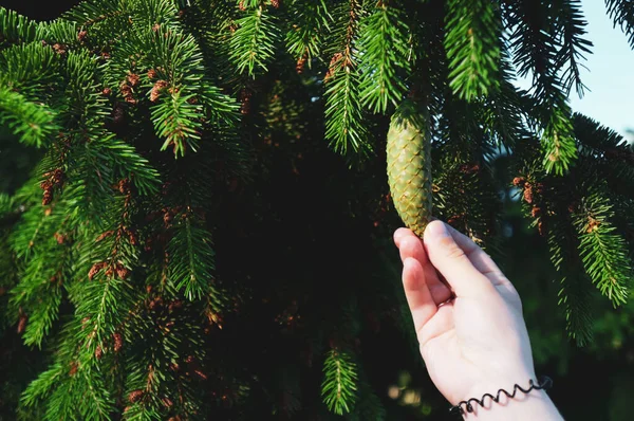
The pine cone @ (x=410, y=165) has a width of 31 millimeters.
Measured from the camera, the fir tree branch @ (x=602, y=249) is 753 millimeters away.
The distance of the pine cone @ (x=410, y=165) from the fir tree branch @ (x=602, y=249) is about 180 millimeters.
